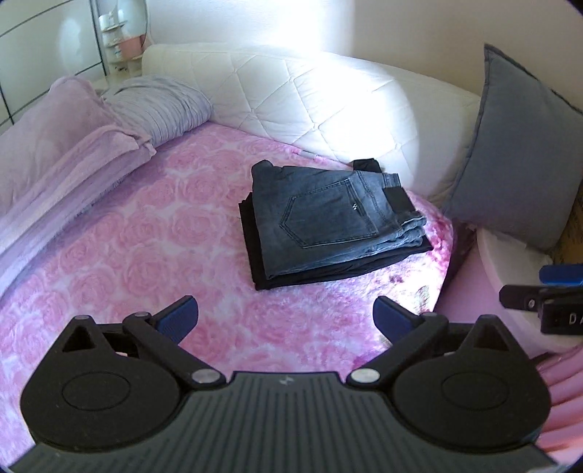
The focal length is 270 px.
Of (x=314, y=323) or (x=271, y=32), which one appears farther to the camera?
(x=271, y=32)

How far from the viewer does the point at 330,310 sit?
425mm

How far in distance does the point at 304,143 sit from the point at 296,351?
53.3cm

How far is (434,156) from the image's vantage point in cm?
54.4

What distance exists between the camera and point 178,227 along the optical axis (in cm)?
53.7

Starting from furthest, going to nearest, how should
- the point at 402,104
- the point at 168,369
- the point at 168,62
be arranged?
the point at 168,62, the point at 402,104, the point at 168,369

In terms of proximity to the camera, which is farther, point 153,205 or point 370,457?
point 153,205

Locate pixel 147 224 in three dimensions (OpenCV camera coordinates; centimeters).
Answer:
(-31.5, -3.3, 54.5)

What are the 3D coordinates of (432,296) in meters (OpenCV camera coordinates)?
(0.274, 0.109, 0.458)

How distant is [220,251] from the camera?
19.63 inches

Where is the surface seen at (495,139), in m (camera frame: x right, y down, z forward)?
(0.432, -0.211, 0.415)

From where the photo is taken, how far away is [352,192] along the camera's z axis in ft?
1.763

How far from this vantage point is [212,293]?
44.3cm

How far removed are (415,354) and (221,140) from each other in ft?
2.643

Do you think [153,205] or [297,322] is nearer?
[297,322]

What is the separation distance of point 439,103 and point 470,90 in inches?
4.18

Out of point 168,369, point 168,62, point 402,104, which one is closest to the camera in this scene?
point 168,369

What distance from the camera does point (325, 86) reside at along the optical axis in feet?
1.929

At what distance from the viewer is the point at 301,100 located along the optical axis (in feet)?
2.078

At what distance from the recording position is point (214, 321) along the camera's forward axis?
1.346 ft

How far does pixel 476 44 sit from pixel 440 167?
33.7 centimetres

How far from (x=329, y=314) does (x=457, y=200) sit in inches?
15.69

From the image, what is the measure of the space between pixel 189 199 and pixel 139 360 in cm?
57.6
